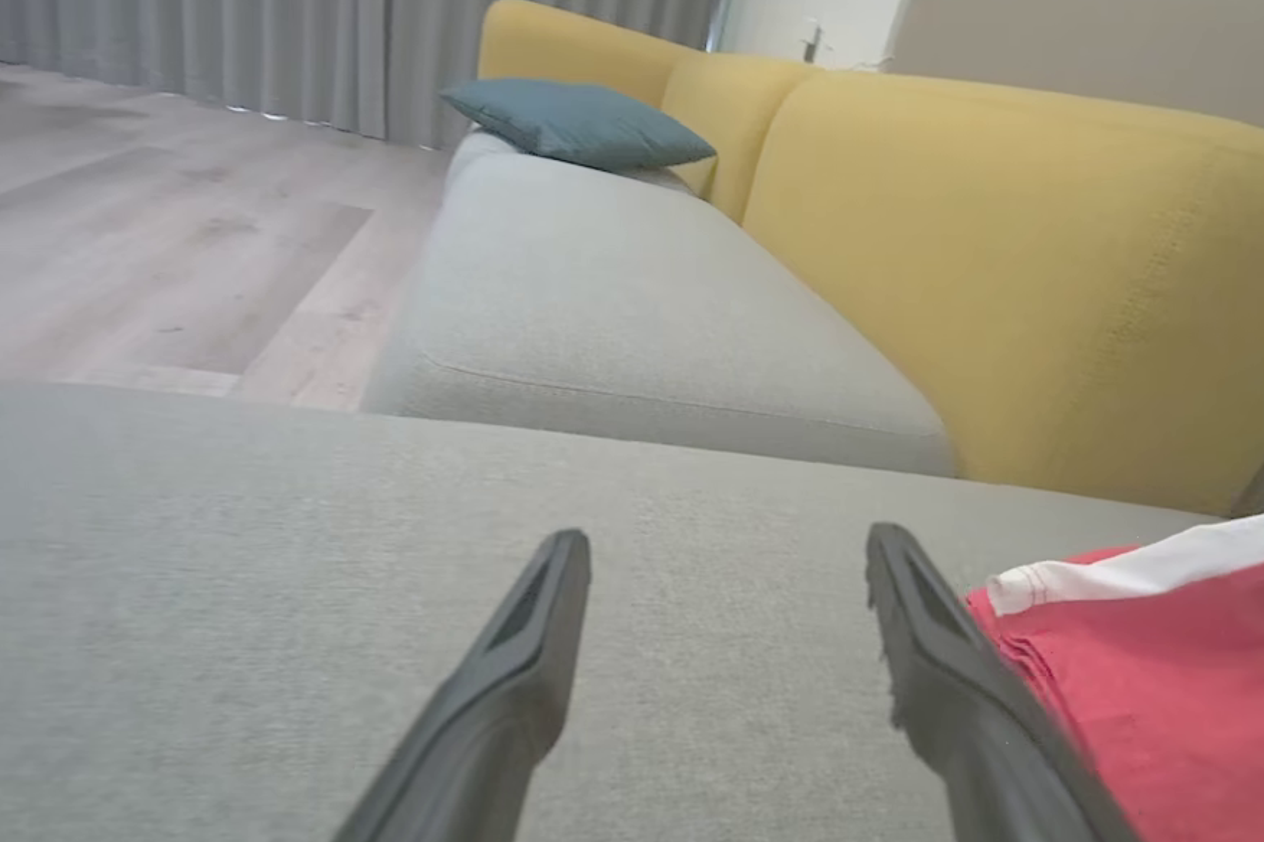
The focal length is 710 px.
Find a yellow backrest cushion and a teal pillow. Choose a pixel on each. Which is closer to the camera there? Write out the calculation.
Yellow backrest cushion: pixel (1091, 257), depth ~ 64.0 cm
Teal pillow: pixel (591, 127), depth ~ 150.3 cm
Comparison: 64.0 < 150.3
Answer: yellow backrest cushion
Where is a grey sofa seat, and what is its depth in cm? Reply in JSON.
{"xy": [604, 317], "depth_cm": 64.8}
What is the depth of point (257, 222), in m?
1.717
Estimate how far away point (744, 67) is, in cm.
178.7
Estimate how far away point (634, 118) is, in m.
1.610
